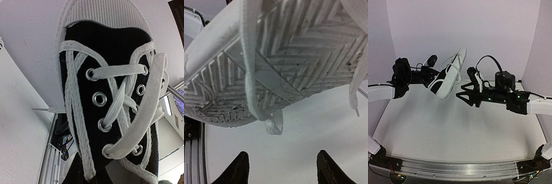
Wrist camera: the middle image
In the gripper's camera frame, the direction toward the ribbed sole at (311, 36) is up.
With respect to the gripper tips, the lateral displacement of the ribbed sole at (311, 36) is 0.9 centimeters to the right.
